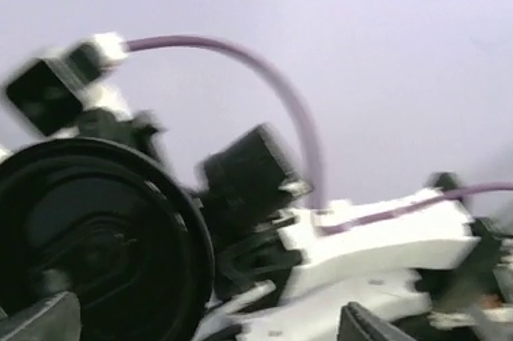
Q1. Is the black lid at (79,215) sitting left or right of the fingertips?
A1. The answer is left.

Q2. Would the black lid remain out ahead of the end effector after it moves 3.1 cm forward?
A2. yes

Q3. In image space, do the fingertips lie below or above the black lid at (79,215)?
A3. The fingertips appear below the black lid at (79,215) in the frame.

